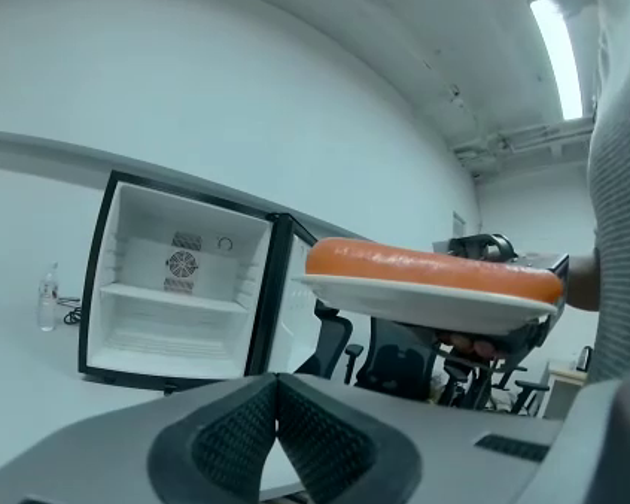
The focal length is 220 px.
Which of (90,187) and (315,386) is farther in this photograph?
(90,187)

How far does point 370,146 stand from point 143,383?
183.2 centimetres

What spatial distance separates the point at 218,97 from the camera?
3.246 feet

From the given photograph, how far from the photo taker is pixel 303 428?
0.08 metres

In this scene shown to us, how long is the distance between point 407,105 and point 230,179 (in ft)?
6.49

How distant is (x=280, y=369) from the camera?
0.52 m

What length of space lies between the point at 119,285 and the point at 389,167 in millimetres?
1849

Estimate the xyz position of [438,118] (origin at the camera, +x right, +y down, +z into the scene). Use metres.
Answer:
(1.369, -1.417, 2.168)

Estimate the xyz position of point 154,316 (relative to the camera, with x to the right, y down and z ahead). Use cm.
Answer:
(-46.7, 19.2, 53.9)

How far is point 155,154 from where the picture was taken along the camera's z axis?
82.2 centimetres

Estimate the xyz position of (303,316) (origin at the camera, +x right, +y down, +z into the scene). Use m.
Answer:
(-0.037, 0.221, 0.750)

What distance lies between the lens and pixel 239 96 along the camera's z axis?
1055mm

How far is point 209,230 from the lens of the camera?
650 millimetres

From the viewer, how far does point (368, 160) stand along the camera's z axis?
62.76 inches

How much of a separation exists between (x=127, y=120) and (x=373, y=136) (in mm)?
1600

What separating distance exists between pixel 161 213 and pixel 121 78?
905 mm

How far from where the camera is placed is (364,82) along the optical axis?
64.82 inches

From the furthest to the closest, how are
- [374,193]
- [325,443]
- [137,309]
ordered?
[374,193], [137,309], [325,443]

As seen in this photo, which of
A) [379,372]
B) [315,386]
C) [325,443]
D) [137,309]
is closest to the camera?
[325,443]

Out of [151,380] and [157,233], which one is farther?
[157,233]

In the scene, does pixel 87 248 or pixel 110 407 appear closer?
pixel 110 407

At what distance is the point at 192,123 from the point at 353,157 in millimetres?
1036

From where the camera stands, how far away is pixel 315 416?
0.251 ft
